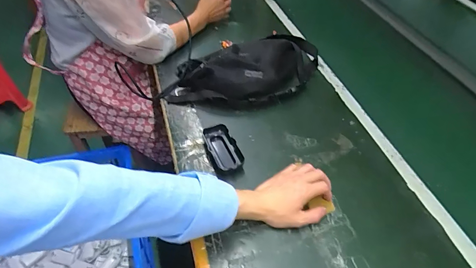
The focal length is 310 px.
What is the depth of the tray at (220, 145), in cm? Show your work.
Opposite edges: (211, 126), (234, 171)
Physical size ≈ 9.6 cm
Size in pixels = √((234 - 211)² + (171 - 126)²) = 51 px
Distance = focal length × physical size / size in pixels = 310 × 9.6 / 51 = 58.4 cm
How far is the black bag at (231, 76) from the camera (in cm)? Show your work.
Opposite edges: (163, 97), (317, 63)
Physical size ≈ 36.5 cm
Size in pixels = √((317 - 163)² + (97 - 63)²) = 158 px
Distance = focal length × physical size / size in pixels = 310 × 36.5 / 158 = 71.6 cm
